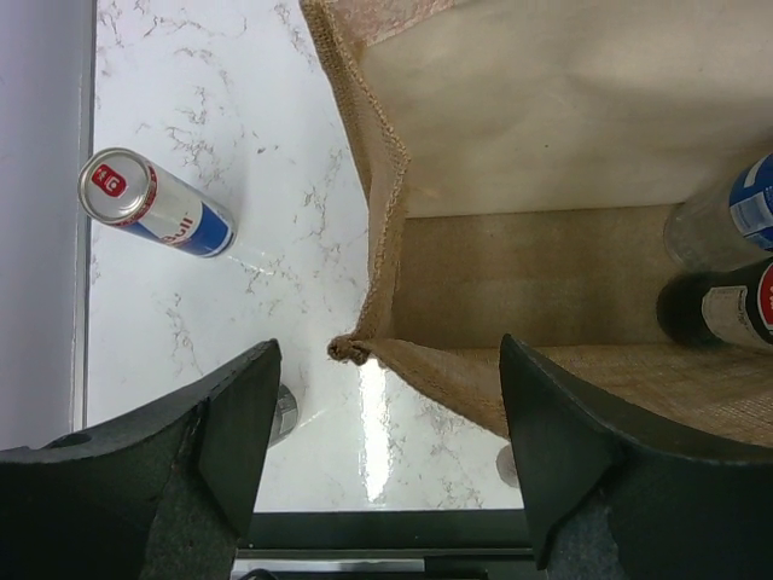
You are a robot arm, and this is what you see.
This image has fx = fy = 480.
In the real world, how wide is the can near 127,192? 4.9 cm
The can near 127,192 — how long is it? 13.3 cm
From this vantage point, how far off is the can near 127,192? 30.9 cm
